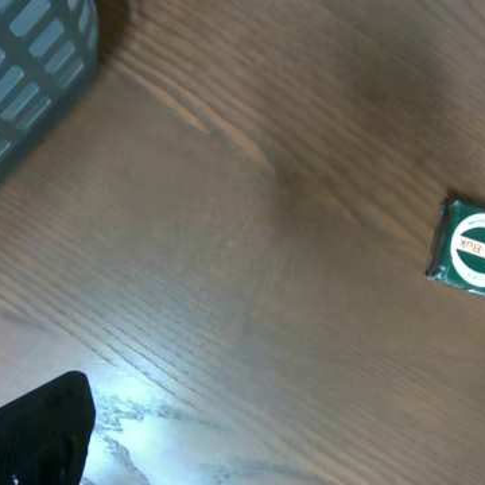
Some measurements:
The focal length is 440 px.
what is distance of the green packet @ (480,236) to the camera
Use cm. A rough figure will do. 33 cm
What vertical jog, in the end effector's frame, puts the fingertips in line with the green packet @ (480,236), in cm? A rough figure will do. down 7 cm
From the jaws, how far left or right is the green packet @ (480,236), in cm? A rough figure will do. right 14 cm
